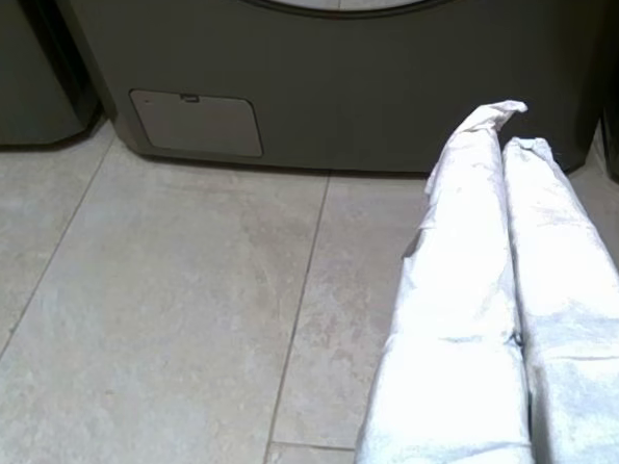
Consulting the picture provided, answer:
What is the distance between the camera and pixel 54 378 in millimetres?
874

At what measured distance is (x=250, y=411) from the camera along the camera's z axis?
0.821 m

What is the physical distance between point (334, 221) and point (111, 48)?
14.17 inches

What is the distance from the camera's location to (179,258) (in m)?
0.960

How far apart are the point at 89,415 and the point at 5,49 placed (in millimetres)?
474

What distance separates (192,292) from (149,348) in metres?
0.086

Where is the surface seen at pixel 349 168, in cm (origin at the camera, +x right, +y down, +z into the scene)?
(5.9, -9.4, 98.4)

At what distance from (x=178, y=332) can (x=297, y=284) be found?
6.13 inches

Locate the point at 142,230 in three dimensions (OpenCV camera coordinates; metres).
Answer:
(-0.225, -0.004, 0.993)

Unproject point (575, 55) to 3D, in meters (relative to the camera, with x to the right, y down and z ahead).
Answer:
(0.320, -0.214, 0.765)

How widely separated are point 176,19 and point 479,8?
35.3cm

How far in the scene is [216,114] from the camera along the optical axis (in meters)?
0.940

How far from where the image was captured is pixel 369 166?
97.4 cm

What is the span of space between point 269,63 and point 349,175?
0.234 meters

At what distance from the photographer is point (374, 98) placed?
86.4 cm

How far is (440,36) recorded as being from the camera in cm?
76.8

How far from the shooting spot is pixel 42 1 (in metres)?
0.926

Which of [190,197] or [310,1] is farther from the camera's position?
[190,197]

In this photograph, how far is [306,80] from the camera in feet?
2.808
